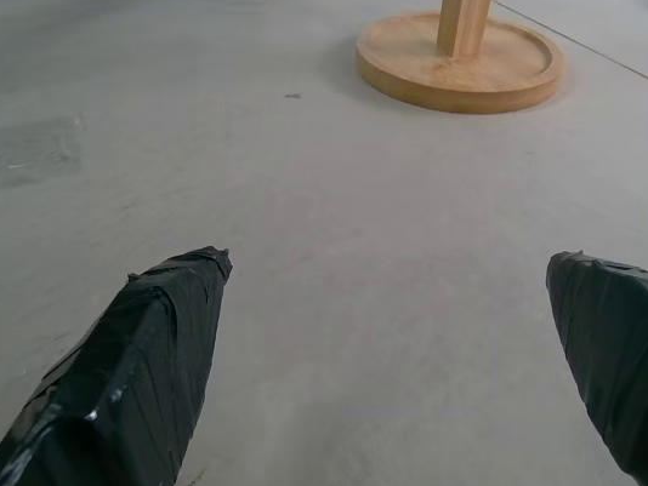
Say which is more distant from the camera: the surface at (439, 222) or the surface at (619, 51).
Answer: the surface at (619, 51)
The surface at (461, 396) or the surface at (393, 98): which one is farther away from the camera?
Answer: the surface at (393, 98)
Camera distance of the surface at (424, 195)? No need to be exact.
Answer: 0.20m
